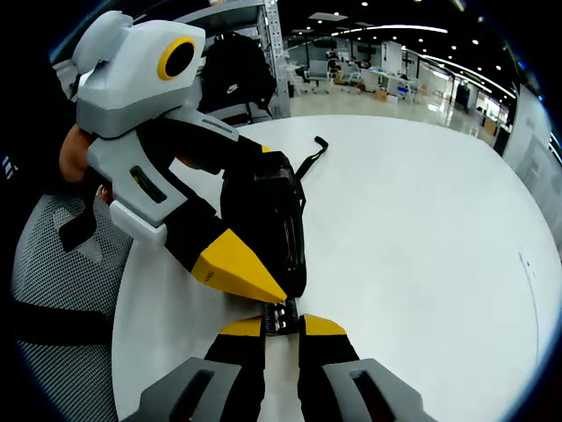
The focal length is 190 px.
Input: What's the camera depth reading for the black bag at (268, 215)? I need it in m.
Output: ~0.106 m
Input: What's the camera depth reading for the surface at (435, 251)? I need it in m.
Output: ~0.143 m
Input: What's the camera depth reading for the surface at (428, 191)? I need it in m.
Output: ~0.193 m
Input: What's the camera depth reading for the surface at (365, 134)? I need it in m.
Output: ~0.295 m
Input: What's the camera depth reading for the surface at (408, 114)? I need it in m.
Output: ~2.378 m
